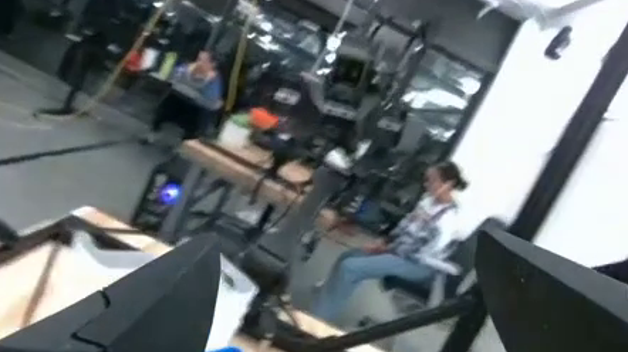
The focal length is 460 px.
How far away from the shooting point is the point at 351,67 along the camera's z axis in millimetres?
626

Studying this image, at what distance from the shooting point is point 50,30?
197.16 inches

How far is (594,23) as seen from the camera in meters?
4.383

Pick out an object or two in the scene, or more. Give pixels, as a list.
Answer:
- seated person (414, 240)

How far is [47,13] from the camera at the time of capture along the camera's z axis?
4.968 meters

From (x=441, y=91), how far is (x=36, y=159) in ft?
12.596

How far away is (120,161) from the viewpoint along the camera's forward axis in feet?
14.367

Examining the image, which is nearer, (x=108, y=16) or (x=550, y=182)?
(x=550, y=182)

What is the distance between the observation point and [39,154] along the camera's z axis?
3.548 m

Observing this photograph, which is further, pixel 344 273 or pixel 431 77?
pixel 431 77

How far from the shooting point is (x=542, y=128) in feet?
13.788

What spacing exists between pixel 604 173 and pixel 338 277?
2.679 m

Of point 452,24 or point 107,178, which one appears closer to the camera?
point 107,178

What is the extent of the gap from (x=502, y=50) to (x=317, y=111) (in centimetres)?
498.7

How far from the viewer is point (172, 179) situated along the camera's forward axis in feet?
9.649

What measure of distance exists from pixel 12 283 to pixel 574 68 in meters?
4.714

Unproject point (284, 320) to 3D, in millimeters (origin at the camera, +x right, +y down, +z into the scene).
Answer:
(-57, 281, 898)

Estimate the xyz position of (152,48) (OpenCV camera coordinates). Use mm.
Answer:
(-1763, -1390, 4972)
